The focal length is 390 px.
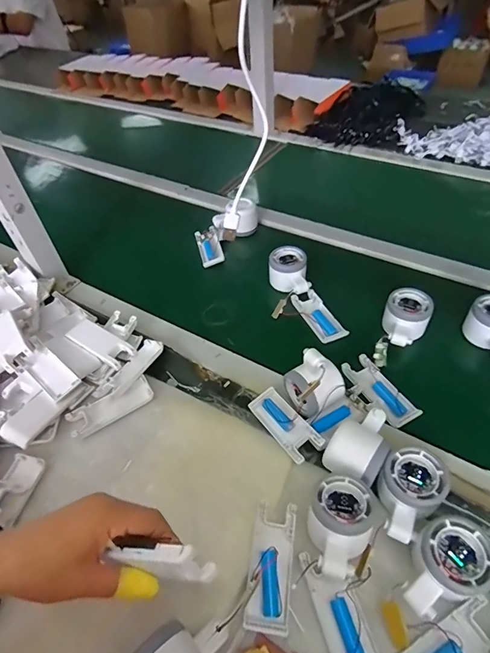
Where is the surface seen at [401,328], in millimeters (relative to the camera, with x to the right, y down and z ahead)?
(209, 3, 526)

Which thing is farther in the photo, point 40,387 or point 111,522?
point 40,387

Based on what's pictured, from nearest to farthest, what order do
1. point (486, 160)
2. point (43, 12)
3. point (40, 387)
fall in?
1. point (40, 387)
2. point (486, 160)
3. point (43, 12)

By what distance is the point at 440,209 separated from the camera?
31.79 inches

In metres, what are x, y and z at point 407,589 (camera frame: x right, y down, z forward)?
(0.137, 0.221, 0.331)

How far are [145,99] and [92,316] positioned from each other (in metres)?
1.048

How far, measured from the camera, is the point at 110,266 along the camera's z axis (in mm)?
837

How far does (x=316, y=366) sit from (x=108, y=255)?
58.6cm

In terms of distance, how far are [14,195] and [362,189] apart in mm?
696

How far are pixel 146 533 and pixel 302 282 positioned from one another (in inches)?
16.05

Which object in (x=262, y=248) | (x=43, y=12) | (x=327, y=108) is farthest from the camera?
(x=43, y=12)

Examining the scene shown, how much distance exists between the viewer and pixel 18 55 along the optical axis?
5.887ft

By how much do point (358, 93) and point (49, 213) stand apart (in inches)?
34.67

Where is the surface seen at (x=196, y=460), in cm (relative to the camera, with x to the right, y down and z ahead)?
(-5.6, 15.5, 45.7)

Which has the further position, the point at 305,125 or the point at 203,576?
the point at 305,125

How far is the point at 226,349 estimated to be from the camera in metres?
0.562

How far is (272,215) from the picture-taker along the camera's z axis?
779 mm

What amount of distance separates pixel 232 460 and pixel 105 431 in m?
0.157

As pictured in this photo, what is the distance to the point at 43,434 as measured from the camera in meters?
0.468

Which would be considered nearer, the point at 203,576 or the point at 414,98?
the point at 203,576

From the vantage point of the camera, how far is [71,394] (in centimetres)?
49.0

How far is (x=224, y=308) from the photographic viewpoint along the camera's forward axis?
0.624 m

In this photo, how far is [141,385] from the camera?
509 mm
